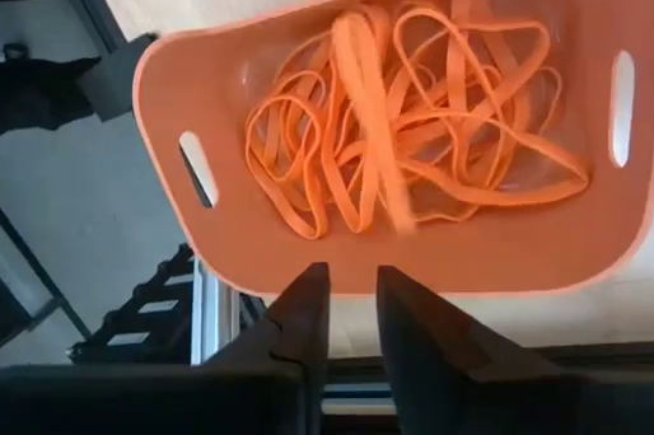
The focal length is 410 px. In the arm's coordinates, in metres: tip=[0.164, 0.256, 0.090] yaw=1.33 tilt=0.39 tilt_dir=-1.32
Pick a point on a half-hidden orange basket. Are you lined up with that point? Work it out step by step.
Half-hidden orange basket: pixel (419, 252)
Where the gripper would land: (404, 169)
Offset right in the picture ≈ 0.012 m
Offset up in the picture ≈ -0.027 m
Picture right, in the arm's axes = (cos(yaw), sin(yaw)) = (cos(1.33), sin(1.33)) = (0.238, 0.971)
Picture up, in the arm's axes = (-sin(yaw), cos(yaw)) = (-0.971, 0.238)
Move = offset right · picture right + offset up · picture up = 0.012 · (0.238, 0.971) + (-0.027) · (-0.971, 0.238) = (0.029, 0.005) m
Target = tip + move = (0.164, 0.256) + (0.029, 0.005) = (0.193, 0.261) m
Distance to move = √(0.029² + 0.005²) = 0.029 m
Lined up (within 0.02 m)? 0.029 ≥ 0.02, so no
